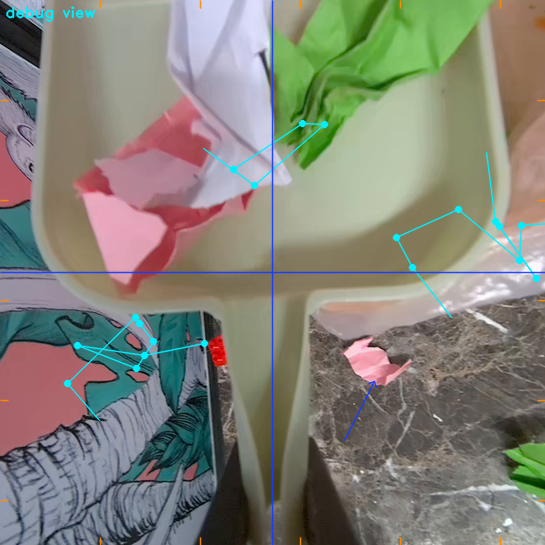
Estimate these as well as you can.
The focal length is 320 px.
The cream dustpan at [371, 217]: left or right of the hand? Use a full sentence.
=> Relative to my fingers, the cream dustpan at [371, 217] is on my right.
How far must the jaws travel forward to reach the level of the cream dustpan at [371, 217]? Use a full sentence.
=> Along the gripper's pointing direction, the cream dustpan at [371, 217] lies ahead of the fingertips by 0.043 metres.
